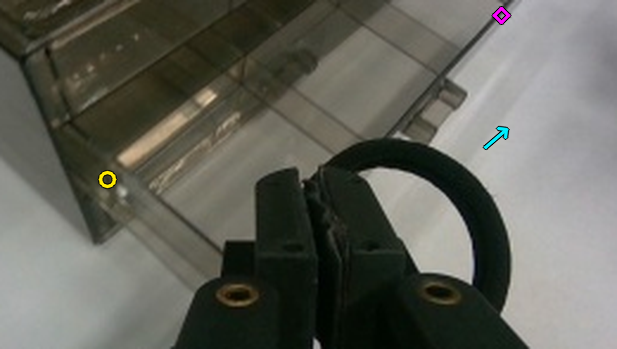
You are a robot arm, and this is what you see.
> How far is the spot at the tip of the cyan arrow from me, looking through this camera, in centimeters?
27.9 cm.
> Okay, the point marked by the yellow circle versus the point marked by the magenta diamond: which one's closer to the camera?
The point marked by the yellow circle.
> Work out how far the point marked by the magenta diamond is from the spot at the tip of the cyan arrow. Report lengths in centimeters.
6.6 cm.
